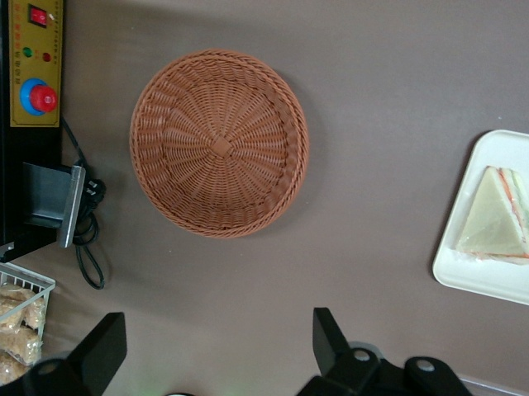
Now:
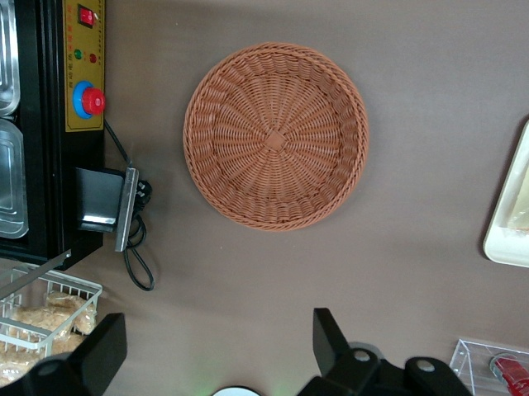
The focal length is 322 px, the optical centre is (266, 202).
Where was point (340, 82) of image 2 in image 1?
[281, 92]
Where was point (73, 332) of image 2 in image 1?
[25, 325]
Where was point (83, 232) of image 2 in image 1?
[30, 226]
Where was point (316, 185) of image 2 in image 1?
[261, 194]
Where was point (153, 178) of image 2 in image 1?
[107, 178]
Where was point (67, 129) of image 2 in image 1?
[12, 124]
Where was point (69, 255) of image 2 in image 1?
[11, 248]
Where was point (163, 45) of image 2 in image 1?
[119, 48]
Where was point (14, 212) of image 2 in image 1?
out of view
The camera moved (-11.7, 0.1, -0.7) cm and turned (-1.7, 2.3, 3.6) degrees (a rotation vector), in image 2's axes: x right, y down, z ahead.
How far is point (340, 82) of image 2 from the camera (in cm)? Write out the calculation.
In image 1: (281, 92)
Lens distortion: small
Corrected for the turn = (281, 92) rotated by (1.7, -2.3, -3.6) degrees = (261, 81)
Shift in x = 261 - 340 = -79 px
Pixels from centre = 261 - 266 = -5 px
Depth = (focal length · move right - pixels from centre · move ahead) / shift = (322 · (-11.7) - (-5) · (-0.7)) / (-79) = (-3767.4 - 3.5) / (-79) = -3770.9 / (-79) = 47.7 cm
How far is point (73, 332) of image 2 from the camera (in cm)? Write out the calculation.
In image 1: (25, 325)
Lens distortion: small
Corrected for the turn = (25, 325) rotated by (1.7, -2.3, -3.6) degrees = (15, 333)
Shift in x = 15 - 73 = -58 px
Pixels from centre = 15 - 266 = -251 px
Depth = (focal length · move right - pixels from centre · move ahead) / shift = (322 · (-11.7) - (-251) · (-0.7)) / (-58) = (-3767.4 - 175.7) / (-58) = -3943.1 / (-58) = 68.0 cm
